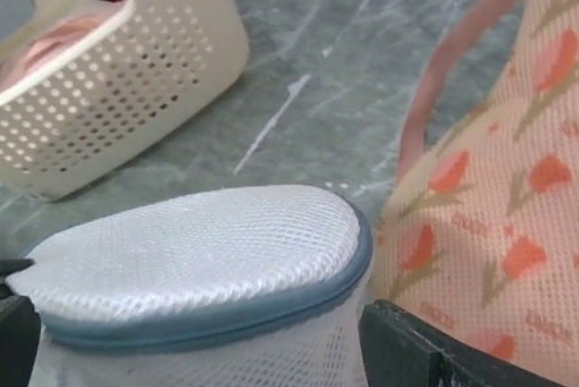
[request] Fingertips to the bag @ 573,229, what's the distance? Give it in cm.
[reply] About 20.7 cm
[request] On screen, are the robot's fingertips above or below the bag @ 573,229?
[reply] Below
